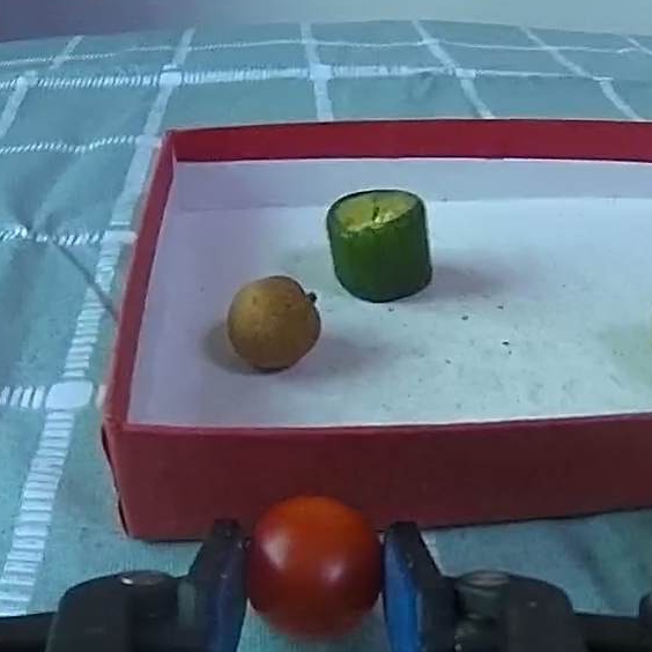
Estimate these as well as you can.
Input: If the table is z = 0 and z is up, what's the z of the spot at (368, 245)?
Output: Its height is 2.3 cm.
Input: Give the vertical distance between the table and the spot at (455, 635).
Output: It's 5.9 cm up.
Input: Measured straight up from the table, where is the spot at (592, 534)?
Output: It's 0.0 cm up.
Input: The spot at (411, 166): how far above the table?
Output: Its height is 1.7 cm.
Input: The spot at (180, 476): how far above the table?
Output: Its height is 2.1 cm.
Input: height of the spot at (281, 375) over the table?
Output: Its height is 0.0 cm.
